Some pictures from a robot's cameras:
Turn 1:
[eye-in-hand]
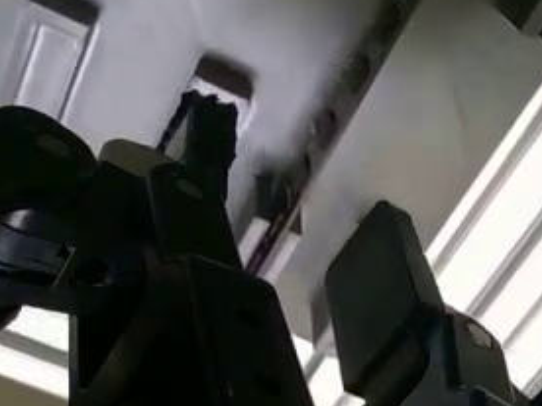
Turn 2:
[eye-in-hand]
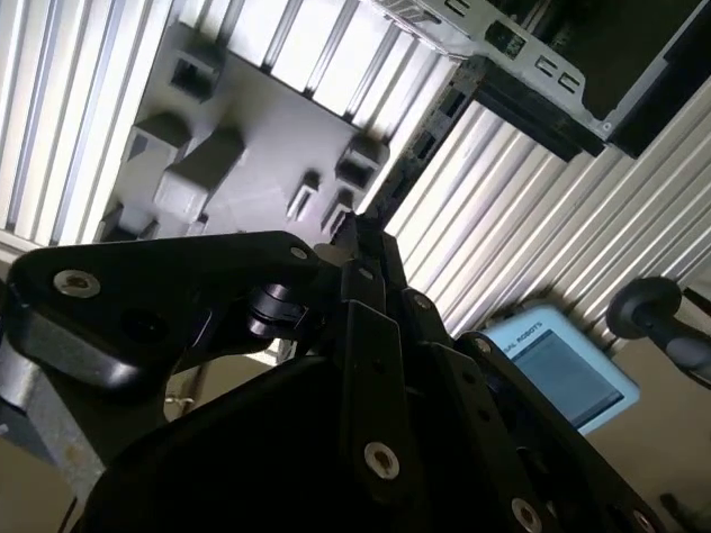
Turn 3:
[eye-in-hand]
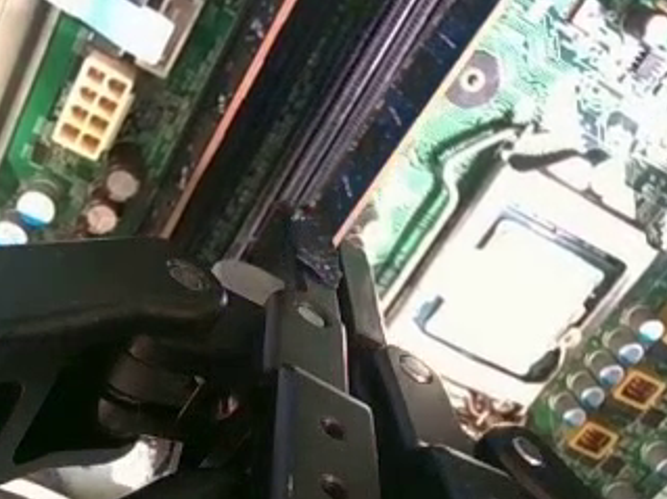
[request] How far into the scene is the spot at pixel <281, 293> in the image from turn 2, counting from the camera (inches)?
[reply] 4.1
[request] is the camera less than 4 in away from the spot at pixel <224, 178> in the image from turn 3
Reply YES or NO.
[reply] NO
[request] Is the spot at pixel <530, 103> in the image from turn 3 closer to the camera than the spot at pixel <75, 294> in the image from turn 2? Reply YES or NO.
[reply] NO
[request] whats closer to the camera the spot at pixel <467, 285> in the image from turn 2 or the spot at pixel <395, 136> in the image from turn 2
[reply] spot at pixel <395, 136> in the image from turn 2
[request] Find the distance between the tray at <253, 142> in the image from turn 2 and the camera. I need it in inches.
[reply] 15.4
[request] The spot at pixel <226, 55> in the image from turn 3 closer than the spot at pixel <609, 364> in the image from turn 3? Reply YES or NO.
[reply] YES
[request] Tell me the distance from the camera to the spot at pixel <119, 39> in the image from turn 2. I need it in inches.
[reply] 13.9
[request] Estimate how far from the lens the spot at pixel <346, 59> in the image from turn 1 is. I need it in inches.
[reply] 8.5
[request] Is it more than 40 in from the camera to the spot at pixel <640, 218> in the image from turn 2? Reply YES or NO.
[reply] NO
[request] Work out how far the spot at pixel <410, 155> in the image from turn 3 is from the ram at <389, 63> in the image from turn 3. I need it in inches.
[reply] 1.0
